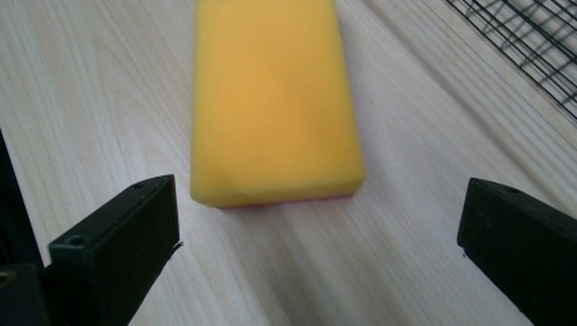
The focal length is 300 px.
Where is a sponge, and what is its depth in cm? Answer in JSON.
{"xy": [272, 102], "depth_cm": 12.5}
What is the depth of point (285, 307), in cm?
13.1
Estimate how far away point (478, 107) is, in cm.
15.0
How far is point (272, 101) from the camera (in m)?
0.12
